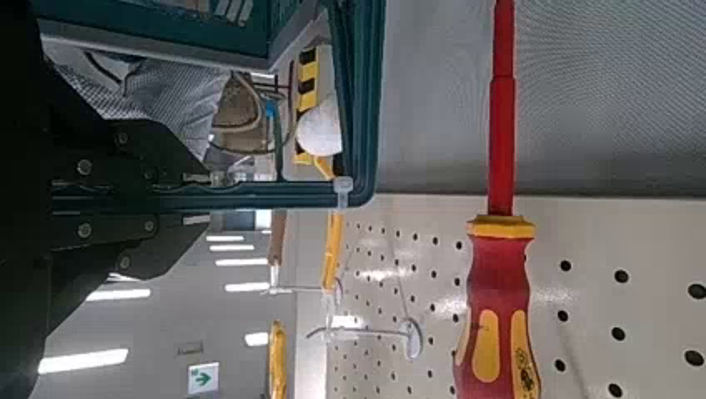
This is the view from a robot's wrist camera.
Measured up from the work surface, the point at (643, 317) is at 3.0cm.
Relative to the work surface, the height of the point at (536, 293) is 3.1cm.
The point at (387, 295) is 3.4cm above the work surface.
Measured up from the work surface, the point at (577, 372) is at 3.1cm.
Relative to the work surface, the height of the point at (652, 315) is 3.0cm.
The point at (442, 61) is 0.0cm above the work surface.
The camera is 23.1cm above the work surface.
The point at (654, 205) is 2.8cm above the work surface.
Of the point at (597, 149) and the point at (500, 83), the point at (500, 83) is higher.
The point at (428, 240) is 3.2cm above the work surface.
